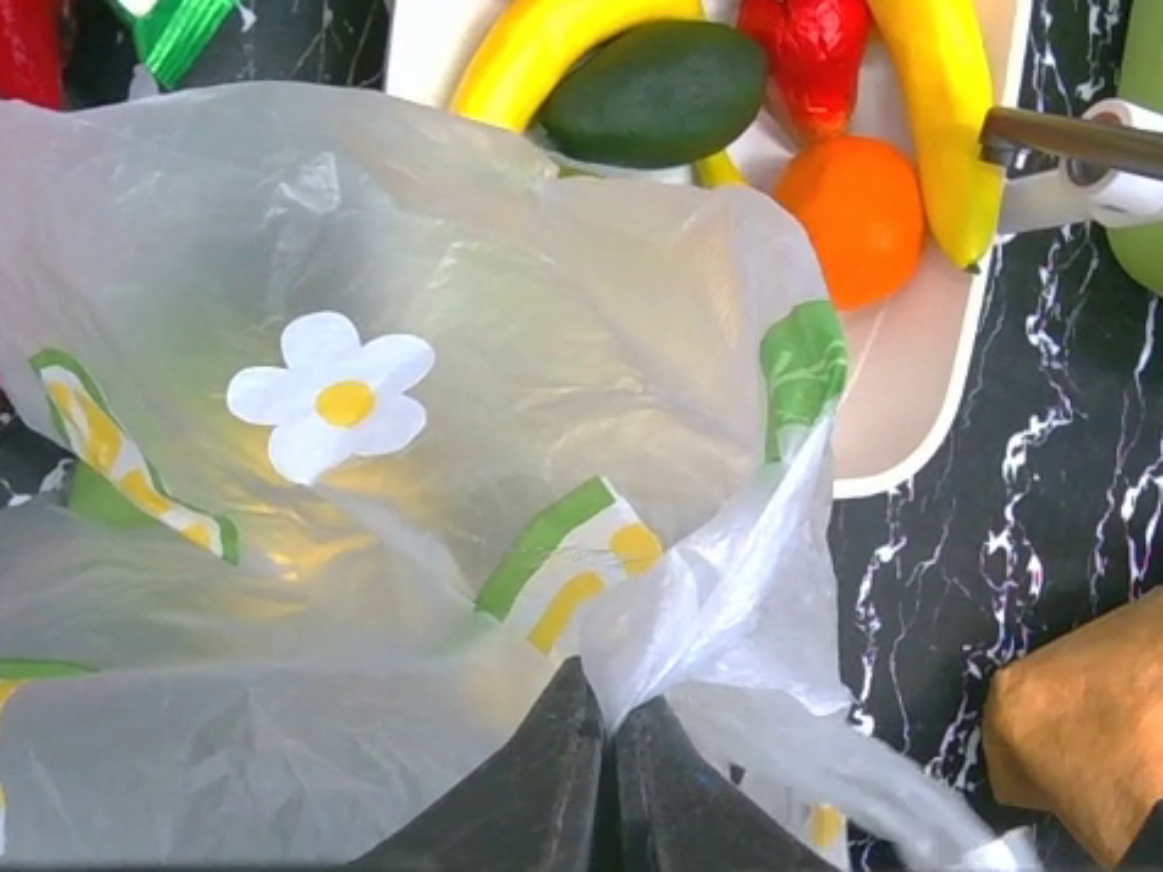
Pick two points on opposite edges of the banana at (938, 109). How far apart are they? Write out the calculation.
Actual size: about 3.4 cm
Edges: (910, 118), (989, 94)
Apparent size = sqrt((989 - 910)^2 + (118 - 94)^2) = 83 px
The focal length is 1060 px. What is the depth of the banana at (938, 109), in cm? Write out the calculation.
Distance from the camera = focal length * actual size / apparent size = 1060 * 3.4 / 83 = 43.4 cm
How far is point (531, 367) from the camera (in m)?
0.207
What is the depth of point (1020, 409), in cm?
61.0
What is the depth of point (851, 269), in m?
0.474
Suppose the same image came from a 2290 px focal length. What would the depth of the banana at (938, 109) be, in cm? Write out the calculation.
Distance from the camera = focal length * actual size / apparent size = 2290 * 3.4 / 83 = 93.8 cm
